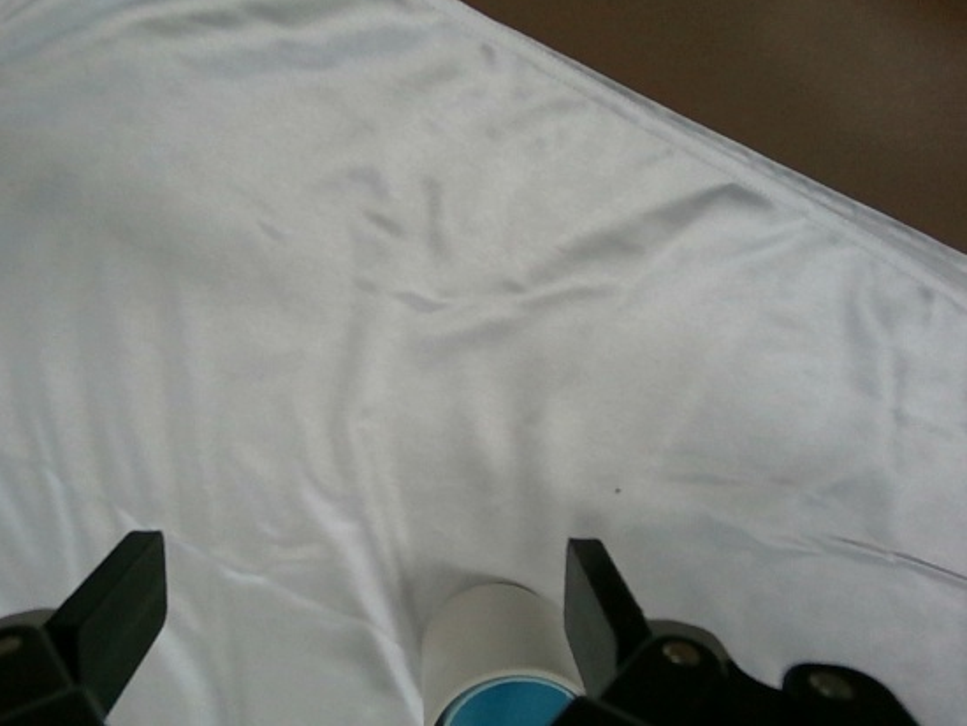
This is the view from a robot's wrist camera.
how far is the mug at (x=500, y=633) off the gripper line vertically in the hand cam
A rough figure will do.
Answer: Down 13 centimetres.
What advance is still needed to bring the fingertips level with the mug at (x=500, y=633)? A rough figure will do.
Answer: 19 centimetres.
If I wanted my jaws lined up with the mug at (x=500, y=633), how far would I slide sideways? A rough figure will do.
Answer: Right 6 centimetres.
